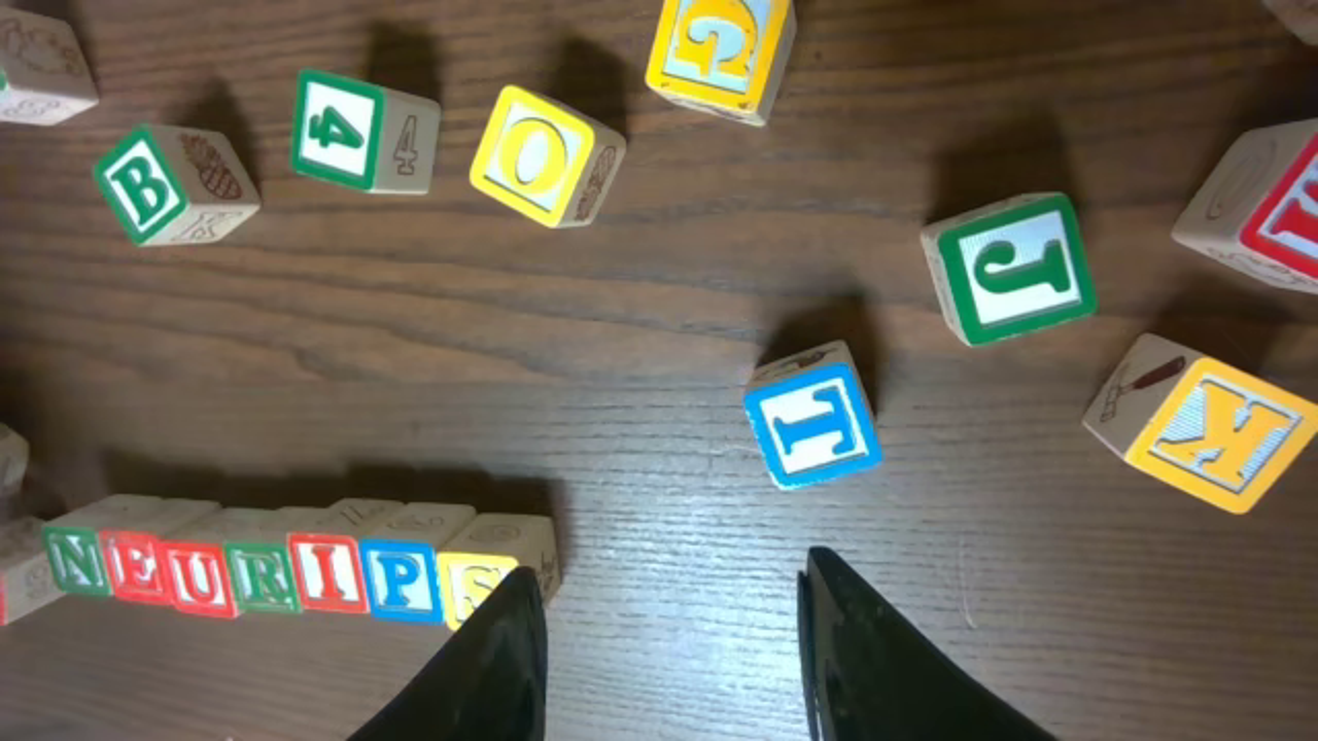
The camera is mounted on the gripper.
If the green-framed cube at (1010, 266) tows the yellow-faced block at (550, 153) behind it, which way is the pair heading in the image, left or right? Return JSON. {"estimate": "right"}
Rotate the picture 90 degrees anticlockwise: which edge, top or bottom, is the yellowish cube at (1201, 422) now closer to? Return JSON. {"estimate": "top"}
To slide the yellowish cube at (1201, 422) toward the yellow-faced block at (550, 153), which way do I push it, right or left, from the camera's view? Return JSON. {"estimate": "left"}
Scanning the photo from top to bottom, which of the green-framed cube at (1010, 266) or the yellowish block at (505, 542) would you reach last? Return JSON. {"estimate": "the yellowish block"}
If you swept your eyes up from the bottom edge of the picture, which of the yellowish cube at (1201, 422) or the yellow-faced block at (550, 153) would you come to first? Return JSON. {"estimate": "the yellowish cube"}
Pushing the green-framed cube at (1010, 266) in a straight line until it touches the yellowish block at (505, 542): which way does the green-framed cube at (1010, 266) travel in the camera's view, right or left? Return JSON. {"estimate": "left"}
